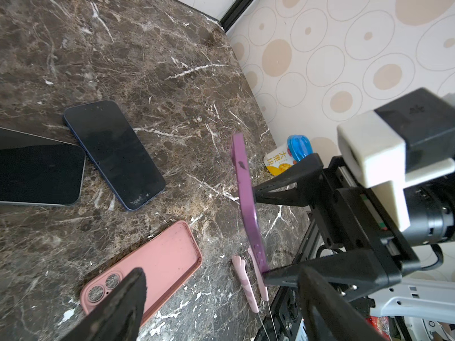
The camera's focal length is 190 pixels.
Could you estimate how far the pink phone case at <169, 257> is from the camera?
about 10.8 in
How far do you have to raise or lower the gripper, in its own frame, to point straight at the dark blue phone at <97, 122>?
up by 1.1 in
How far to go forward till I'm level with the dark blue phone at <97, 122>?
about 7.7 in
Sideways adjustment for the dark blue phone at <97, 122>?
left by 6.5 in
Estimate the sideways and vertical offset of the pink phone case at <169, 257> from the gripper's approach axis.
left by 2.9 in, down by 5.5 in
